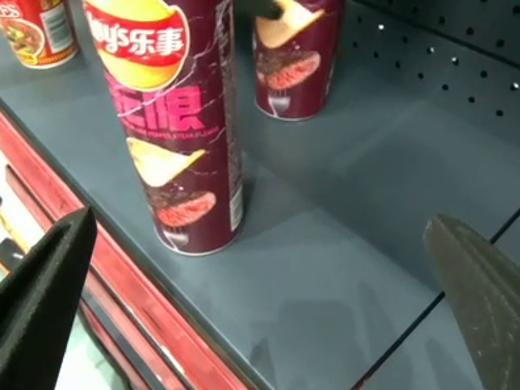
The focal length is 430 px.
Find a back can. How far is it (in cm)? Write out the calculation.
Pixel: (294, 59)
Edge pixels: (255, 60), (334, 60)
Apparent size = 334 - 255 = 79 px
True size ≈ 6.5 cm
Depth = focal length × true size / apparent size = 430 × 6.5 / 79 = 35.4 cm
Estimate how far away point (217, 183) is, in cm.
25.5
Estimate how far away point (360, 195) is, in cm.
34.0
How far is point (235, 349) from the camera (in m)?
0.268
